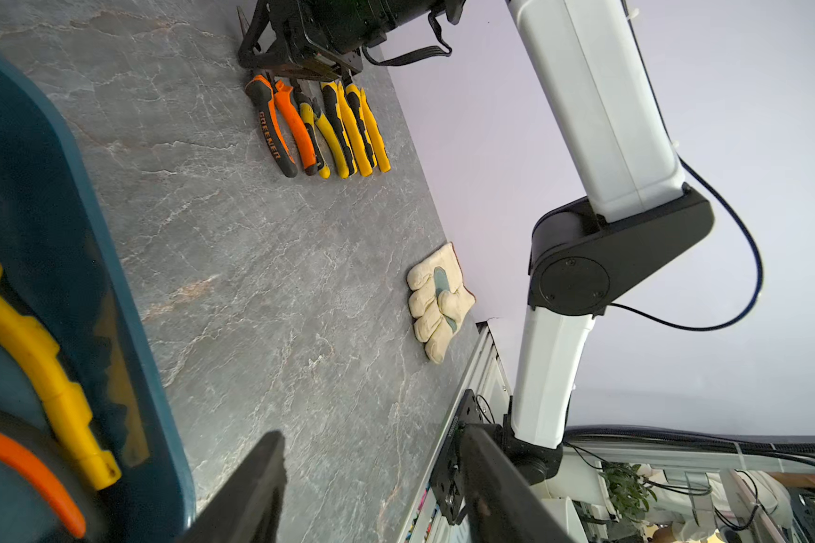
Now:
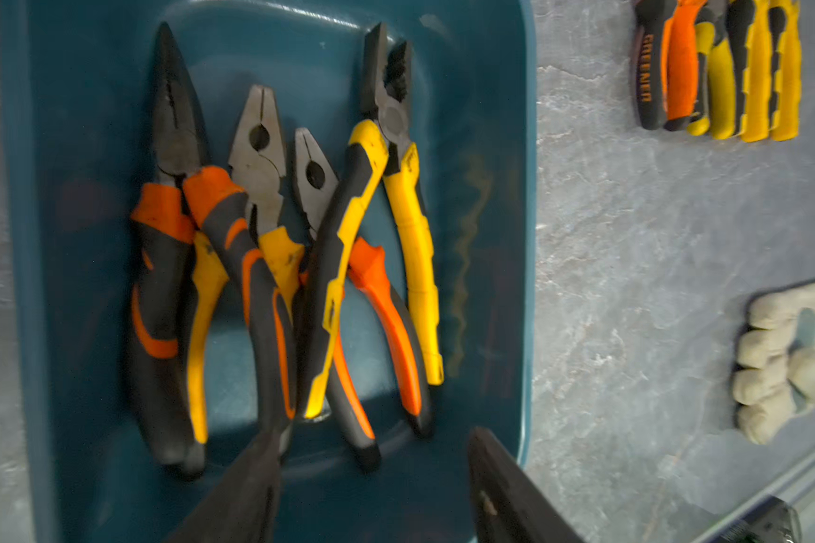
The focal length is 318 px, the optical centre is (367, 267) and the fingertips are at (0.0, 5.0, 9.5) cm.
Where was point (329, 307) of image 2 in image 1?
out of view
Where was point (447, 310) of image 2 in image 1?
[103, 399]
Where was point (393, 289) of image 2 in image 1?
out of view
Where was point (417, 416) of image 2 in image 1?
[85, 537]
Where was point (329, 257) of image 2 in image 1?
out of view
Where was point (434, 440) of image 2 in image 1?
[128, 542]
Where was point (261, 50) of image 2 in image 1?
out of view
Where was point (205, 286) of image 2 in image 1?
out of view
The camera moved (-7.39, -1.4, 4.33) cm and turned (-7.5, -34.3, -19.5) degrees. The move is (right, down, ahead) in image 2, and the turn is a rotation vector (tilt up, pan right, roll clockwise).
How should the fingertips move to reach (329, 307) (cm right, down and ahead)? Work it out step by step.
Match in image 1: out of view, so can't triangulate
Depth ~ 13.0 cm
Right of the camera = (x - centre x) * depth / focal length = (329 - 367) * 13.0 / 318 = -1.6 cm
Down from the camera = (y - centre y) * depth / focal length = (307 - 267) * 13.0 / 318 = 1.6 cm
Offset = (right, down, depth) - fingertips = (-1.6, 1.6, 13.0) - (0.0, 5.0, 9.5) = (-1.6, -3.4, 3.5) cm
Between the fingers? no
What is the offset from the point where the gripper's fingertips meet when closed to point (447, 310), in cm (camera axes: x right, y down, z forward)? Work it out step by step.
Match in image 1: (103, 399)
Lens distortion: small
Without the rotation = (103, 399) rotated by (7.5, 34.3, 19.5) degrees = (324, 285)
Parallax in x = 324 - 447 = -123 px
Pixels from centre = 324 - 367 = -43 px
Depth = (focal length * move right - pixels from centre * move ahead) / parallax = (318 * (-7.39) - (-43) * 4.33) / (-123) = (-2350.02 - (-186.19)) / (-123) = -2163.83 / (-123) = 17.6 cm
Right of the camera ~ 4.4 cm
Down from the camera ~ 2.2 cm
Offset = (right, down, depth) - fingertips = (4.4, 2.2, 17.6) - (0.0, 5.0, 9.5) = (4.4, -2.8, 8.1) cm
Between the fingers? no
